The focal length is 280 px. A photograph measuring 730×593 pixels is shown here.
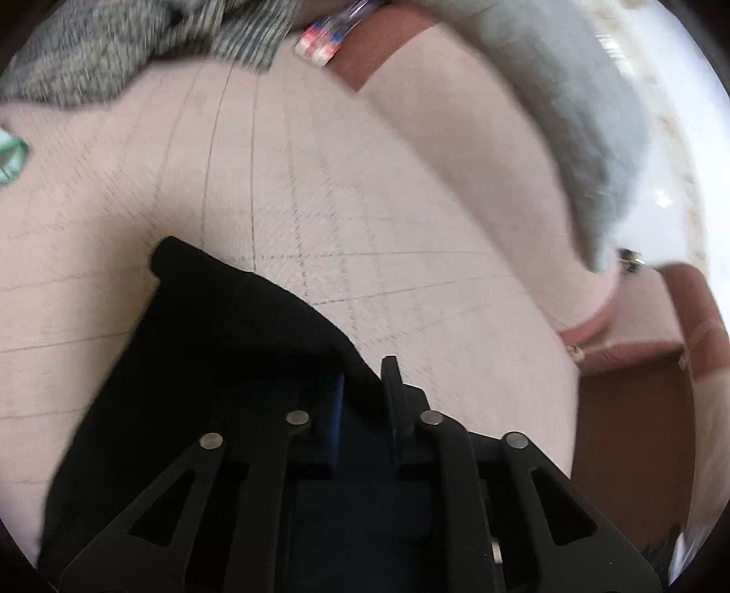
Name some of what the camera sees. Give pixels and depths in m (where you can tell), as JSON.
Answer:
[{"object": "black pants", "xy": [219, 346], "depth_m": 0.131}, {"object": "pink quilted bed", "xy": [319, 192], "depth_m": 0.214}, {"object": "small colourful packet", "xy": [319, 41]}, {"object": "brown chair", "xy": [639, 410]}]

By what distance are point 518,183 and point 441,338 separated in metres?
0.293

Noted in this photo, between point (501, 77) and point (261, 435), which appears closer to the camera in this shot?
point (261, 435)

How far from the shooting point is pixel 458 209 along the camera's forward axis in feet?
1.202

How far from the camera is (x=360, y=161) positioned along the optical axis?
261 mm

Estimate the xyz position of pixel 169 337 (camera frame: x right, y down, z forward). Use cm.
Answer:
(-9.9, 1.9, 12.1)

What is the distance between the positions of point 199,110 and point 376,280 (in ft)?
0.689

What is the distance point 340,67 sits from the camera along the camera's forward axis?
1.018 feet

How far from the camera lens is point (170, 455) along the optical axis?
0.097 m

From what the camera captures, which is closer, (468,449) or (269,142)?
(468,449)

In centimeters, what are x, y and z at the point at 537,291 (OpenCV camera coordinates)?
(33.7, -1.7, 46.6)

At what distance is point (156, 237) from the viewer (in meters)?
0.128

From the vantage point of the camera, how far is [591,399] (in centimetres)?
54.2

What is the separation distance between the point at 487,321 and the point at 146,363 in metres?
0.327

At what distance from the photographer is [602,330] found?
51.1cm

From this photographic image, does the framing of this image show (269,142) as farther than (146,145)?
Yes

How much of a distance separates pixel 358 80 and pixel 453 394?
424mm

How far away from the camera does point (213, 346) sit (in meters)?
0.130
